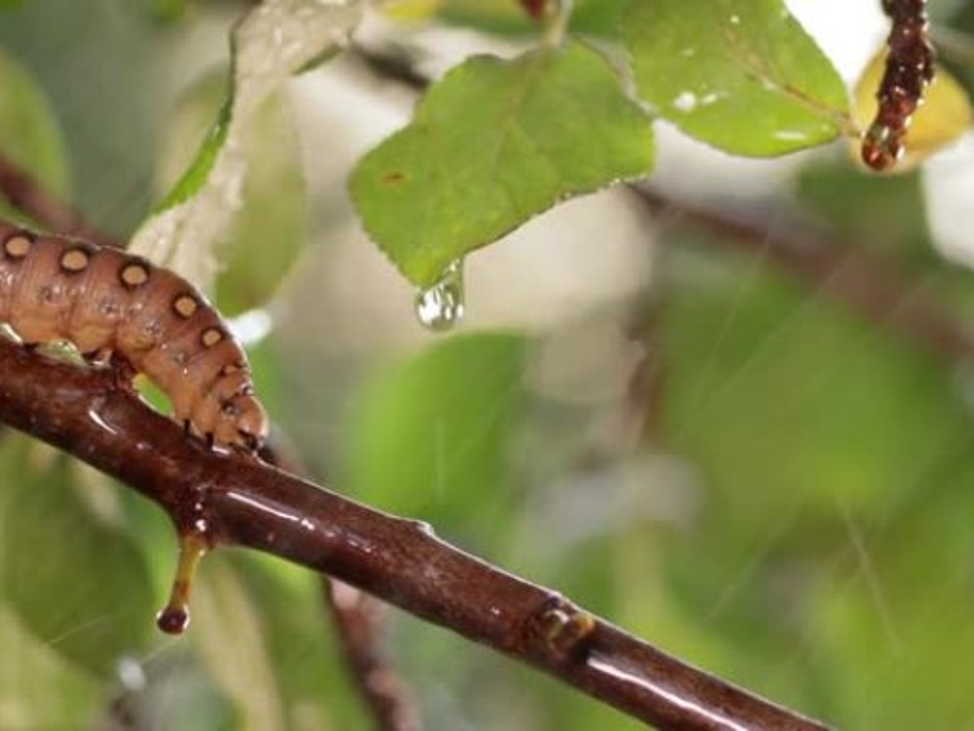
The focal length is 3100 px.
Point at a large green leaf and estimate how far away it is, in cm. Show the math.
Pixel: (499, 153)
Endpoints: (366, 221), (621, 88)
Size in pixels = sqrt((621 - 366)^2 + (221 - 88)^2) = 288 px
Physical size: about 3.7 cm
Distance from the camera = focal length * physical size / size in pixels = 3100 * 3.7 / 288 = 39.8 cm
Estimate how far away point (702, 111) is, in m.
0.396
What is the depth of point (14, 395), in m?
0.371
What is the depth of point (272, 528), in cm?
36.4
